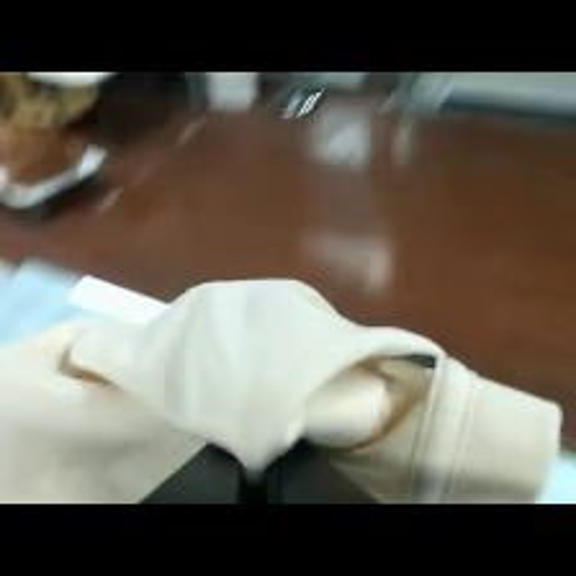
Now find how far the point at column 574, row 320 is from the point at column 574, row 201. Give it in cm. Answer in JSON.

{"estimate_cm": 23}

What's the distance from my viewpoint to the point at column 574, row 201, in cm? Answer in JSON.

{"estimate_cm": 84}

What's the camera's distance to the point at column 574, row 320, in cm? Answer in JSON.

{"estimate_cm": 69}

